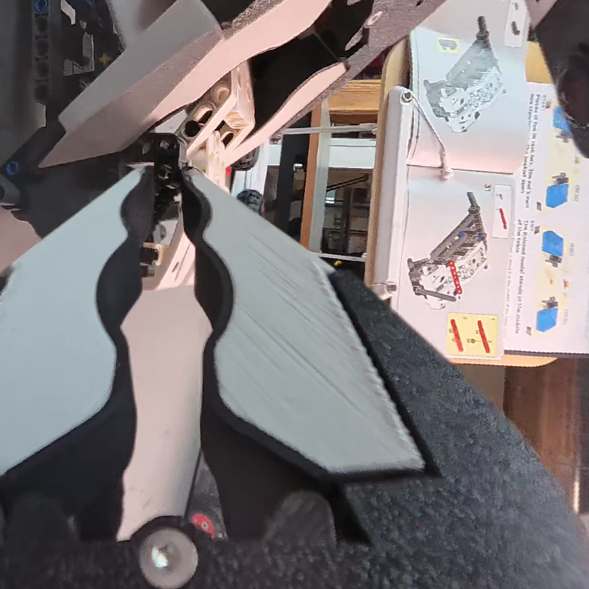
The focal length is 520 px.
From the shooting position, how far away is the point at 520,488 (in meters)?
0.074

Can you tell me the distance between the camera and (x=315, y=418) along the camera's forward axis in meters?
0.075

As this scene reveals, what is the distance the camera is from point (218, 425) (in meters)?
0.075

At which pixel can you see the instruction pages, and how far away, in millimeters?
(556,242), 628 millimeters

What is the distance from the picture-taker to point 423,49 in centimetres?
54.1

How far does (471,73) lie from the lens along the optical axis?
55.8cm

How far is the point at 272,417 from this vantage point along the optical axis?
0.074m

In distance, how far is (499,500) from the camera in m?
0.072
